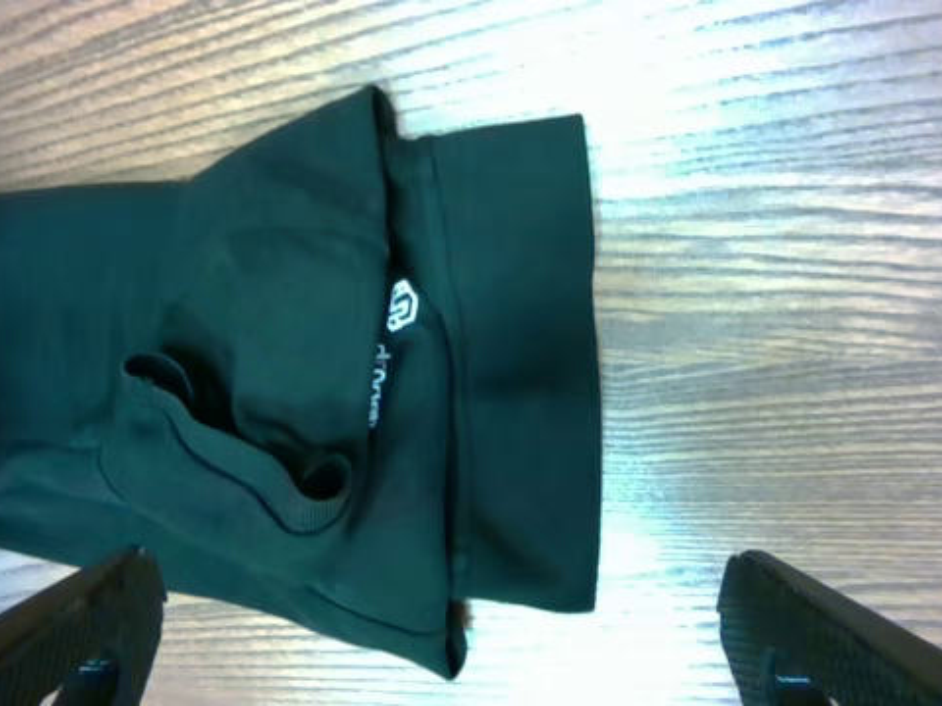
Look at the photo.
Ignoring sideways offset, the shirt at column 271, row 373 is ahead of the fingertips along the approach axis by 14 cm.
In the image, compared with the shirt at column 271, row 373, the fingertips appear lower.
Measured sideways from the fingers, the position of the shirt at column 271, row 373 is 6 cm to the left.
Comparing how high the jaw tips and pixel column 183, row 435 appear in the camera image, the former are lower.
